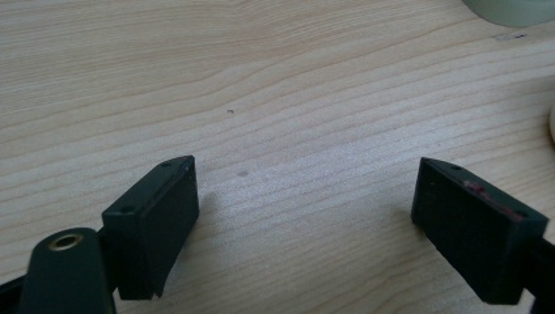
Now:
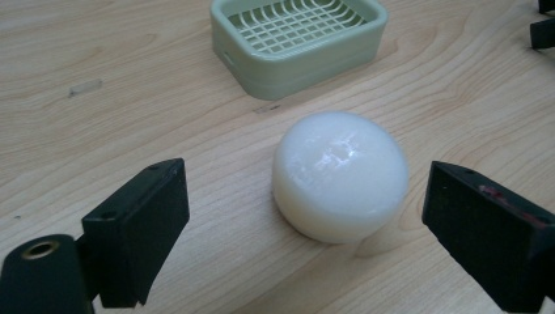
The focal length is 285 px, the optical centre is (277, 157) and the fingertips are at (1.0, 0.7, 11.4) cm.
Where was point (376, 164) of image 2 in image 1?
out of view
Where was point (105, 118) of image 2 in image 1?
[309, 22]
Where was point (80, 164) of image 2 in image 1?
[289, 66]
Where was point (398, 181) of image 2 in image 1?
out of view
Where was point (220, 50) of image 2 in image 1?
out of view
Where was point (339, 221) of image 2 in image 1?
out of view
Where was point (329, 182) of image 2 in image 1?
out of view
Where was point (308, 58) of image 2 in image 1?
out of view
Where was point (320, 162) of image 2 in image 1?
out of view
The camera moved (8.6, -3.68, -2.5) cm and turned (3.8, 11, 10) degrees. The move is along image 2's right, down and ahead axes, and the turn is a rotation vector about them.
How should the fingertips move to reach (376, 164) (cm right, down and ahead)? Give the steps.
In image 1: out of view, so can't triangulate
Depth ≈ 13.2 cm
Right of the camera = (x − centre x) × depth / focal length = (376 − 277) × 13.2 / 285 = 4.6 cm
Down from the camera = (y − centre y) × depth / focal length = (164 − 157) × 13.2 / 285 = 0.3 cm
From the fingertips = (right, down, depth) − fingertips = (4.6, 0.3, 13.2) − (1.0, 0.7, 11.4) = (3.6, -0.4, 1.8) cm
Between the fingers? no
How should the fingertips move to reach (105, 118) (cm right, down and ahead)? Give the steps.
In image 1: (309, 22)
Lens distortion: small
Without the rotation = (309, 22) rotated by (-3.8, -11, -10) degrees = (232, 45)
Shift in x = 232 − 105 = 127 px
Pixels from centre = 232 − 277 = -45 px
Depth = (focal length × move right − pixels from centre × move ahead) / shift = (285 × 8.6 − (-45) × (-2.5)) / 127 = (2451 − 112.5) / 127 = 2338.5 / 127 = 18.4 cm
Right of the camera = (x − centre x) × depth / focal length = (105 − 277) × 18.4 / 285 = -11.1 cm
Down from the camera = (y − centre y) × depth / focal length = (118 − 157) × 18.4 / 285 = -2.5 cm
From the fingertips = (right, down, depth) − fingertips = (-11.1, -2.5, 18.4) − (1.0, 0.7, 11.4) = (-12.1, -3.2, 7.0) cm
Between the fingers? no
